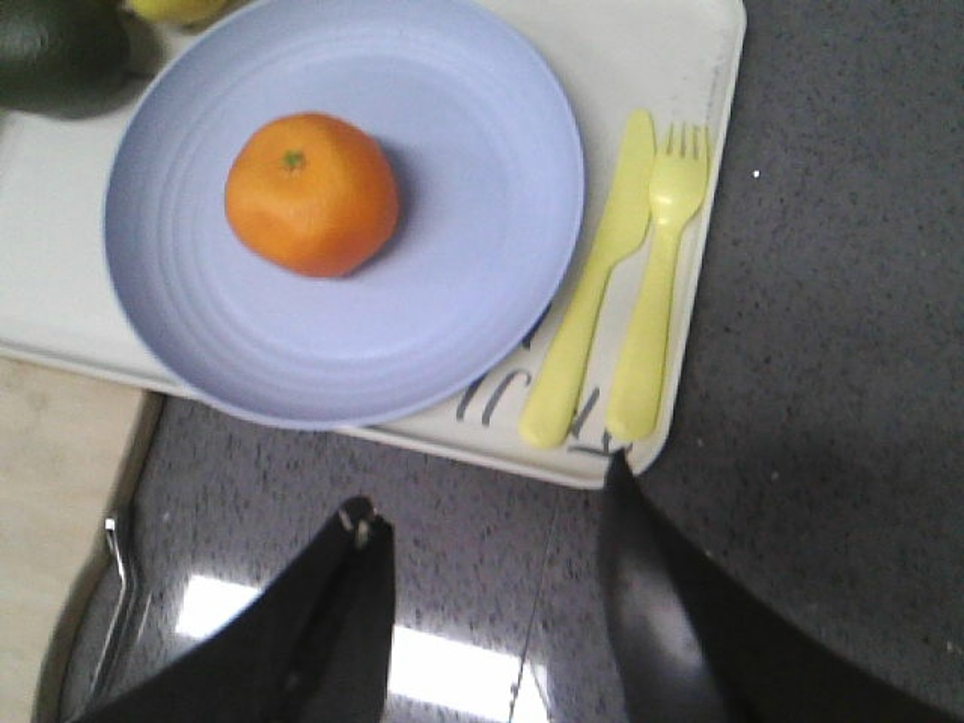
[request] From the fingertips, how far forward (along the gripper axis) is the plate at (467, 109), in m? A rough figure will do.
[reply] 0.29
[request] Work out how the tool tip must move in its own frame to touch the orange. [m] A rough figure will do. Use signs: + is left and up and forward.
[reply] [+0.07, +0.02, +0.20]
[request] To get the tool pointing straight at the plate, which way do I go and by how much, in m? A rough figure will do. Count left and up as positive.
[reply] [+0.01, +0.05]
